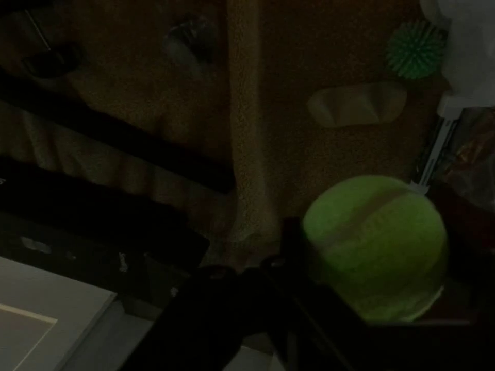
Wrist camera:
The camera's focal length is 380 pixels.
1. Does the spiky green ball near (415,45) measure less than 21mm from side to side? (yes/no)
no
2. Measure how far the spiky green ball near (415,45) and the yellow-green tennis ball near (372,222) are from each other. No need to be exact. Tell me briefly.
Looks like 162mm.
